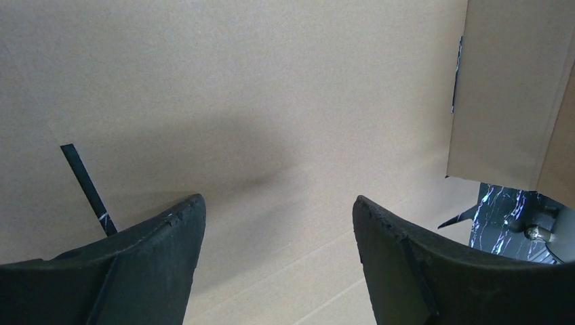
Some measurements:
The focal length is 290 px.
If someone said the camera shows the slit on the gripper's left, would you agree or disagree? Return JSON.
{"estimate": "agree"}
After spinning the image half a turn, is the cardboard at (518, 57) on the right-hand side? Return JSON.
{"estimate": "no"}
